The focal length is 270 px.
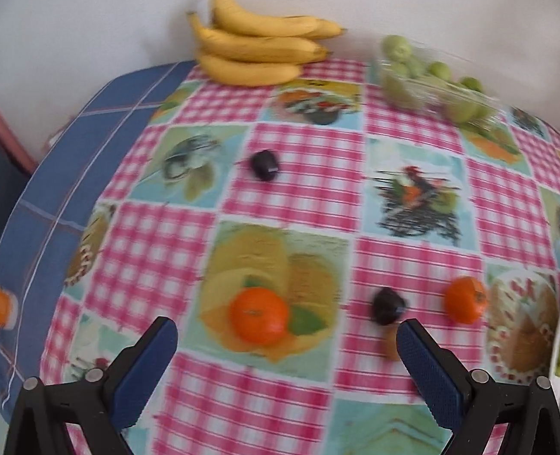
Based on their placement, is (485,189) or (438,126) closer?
(485,189)

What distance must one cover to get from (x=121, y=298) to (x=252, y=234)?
0.137 metres

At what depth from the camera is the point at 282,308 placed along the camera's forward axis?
16.7 cm

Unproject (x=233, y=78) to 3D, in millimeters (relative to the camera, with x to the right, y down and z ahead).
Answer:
(-66, -212, 330)

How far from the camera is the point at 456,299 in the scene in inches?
6.09

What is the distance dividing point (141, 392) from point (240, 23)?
40.2 centimetres

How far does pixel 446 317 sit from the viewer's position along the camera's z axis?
0.561 ft

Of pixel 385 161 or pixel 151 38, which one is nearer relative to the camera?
pixel 385 161

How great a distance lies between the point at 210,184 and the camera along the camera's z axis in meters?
0.257

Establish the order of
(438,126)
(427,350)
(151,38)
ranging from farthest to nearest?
(151,38) → (438,126) → (427,350)

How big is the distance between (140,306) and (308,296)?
145 mm

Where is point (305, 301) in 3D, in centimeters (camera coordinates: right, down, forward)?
(1.9, 5.5, 19.3)

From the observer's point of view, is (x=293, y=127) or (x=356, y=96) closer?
(x=293, y=127)

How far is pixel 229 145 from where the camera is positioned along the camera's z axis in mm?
280

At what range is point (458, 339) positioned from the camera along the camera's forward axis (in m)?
0.160

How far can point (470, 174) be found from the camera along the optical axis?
9.16 inches

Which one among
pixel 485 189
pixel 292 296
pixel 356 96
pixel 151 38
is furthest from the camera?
pixel 151 38

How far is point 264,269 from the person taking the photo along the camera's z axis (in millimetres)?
208

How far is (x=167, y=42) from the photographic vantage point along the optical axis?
0.398 metres

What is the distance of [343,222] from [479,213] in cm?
14.6

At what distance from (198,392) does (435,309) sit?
19.4cm

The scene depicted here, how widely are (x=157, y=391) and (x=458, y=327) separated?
0.247 meters

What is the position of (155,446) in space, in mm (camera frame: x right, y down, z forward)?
(-101, 173, 139)
